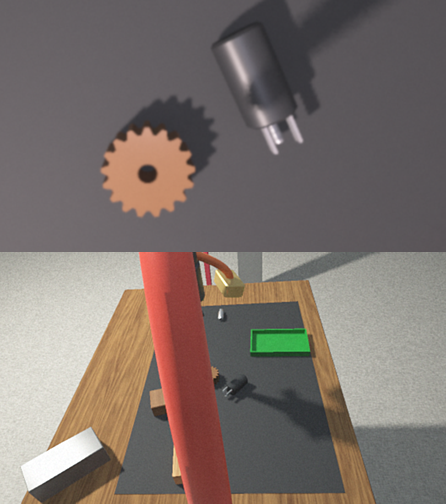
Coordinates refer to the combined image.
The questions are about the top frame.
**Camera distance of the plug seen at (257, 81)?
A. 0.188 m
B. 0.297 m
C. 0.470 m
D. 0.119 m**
A

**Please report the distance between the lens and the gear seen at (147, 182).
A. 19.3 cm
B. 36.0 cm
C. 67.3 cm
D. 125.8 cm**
A

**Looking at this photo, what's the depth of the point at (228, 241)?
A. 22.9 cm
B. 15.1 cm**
A

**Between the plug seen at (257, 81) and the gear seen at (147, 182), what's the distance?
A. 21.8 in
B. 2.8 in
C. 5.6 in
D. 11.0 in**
B

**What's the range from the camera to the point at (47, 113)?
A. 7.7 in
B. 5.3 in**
A

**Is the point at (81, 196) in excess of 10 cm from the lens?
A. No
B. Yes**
B

